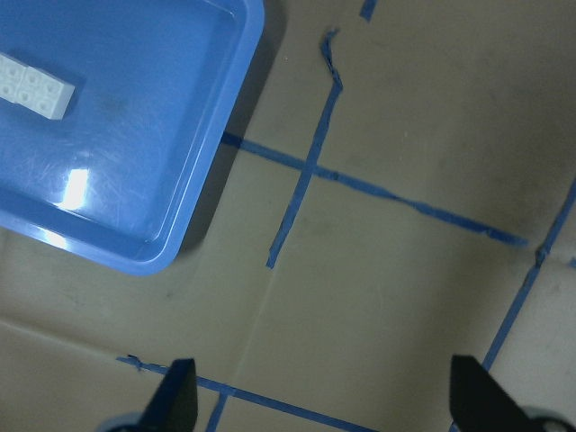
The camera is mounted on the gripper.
Question: closer to camera: pixel column 301, row 48 or pixel column 433, row 345?
A) pixel column 433, row 345
B) pixel column 301, row 48
Answer: B

Question: What is the distance between the camera and pixel column 156, row 338?
A) 37 in
B) 24 in
C) 11 in
D) 16 in
Answer: D

Question: Let me know the depth of pixel column 165, row 283.
A) 4 in
B) 32 in
C) 8 in
D) 16 in
Answer: D

Question: Please report the distance between the lens and pixel column 531, row 103.
A) 30 in
B) 15 in
C) 123 in
D) 60 in
Answer: B

